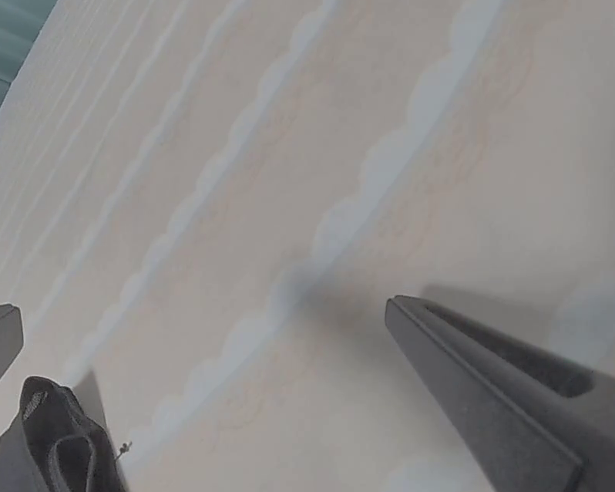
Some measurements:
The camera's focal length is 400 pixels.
The camera sees point (x=447, y=154) at a depth of 0.122 metres.
The image puts point (x=445, y=69) at a depth of 0.125 metres.
The camera sees point (x=347, y=264) at a depth of 0.138 metres.
The camera sees point (x=416, y=242) at a depth of 0.124 metres.
